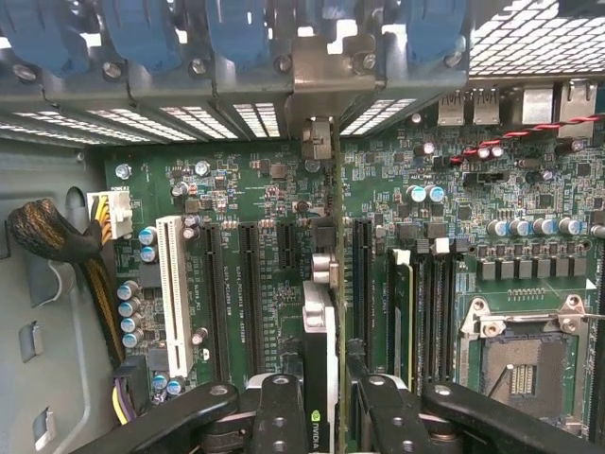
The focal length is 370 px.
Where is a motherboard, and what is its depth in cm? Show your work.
Location: (471, 262)
Edges: (115, 248), (598, 286)
Span in pixels = √((598 - 115)² + (286 - 248)²) = 484 px
Real span ≈ 27.5 cm
Distance from the camera = focal length · real span / span in pixels = 370 · 27.5 / 484 = 21.0 cm
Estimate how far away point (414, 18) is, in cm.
7.5
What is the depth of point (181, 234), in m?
0.20
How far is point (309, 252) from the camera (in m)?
0.20
